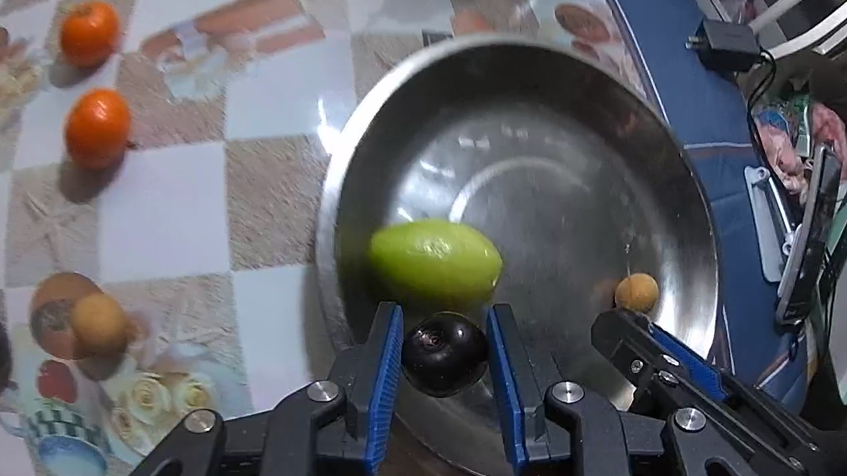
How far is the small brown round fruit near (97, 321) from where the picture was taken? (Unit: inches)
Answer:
4.4in
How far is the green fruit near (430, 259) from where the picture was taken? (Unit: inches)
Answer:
6.1in
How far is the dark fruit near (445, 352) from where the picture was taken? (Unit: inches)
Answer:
4.4in
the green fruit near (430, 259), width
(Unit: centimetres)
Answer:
3.2cm
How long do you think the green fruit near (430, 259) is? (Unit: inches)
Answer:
2.1in
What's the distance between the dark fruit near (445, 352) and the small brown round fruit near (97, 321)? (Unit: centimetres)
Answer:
13.4cm
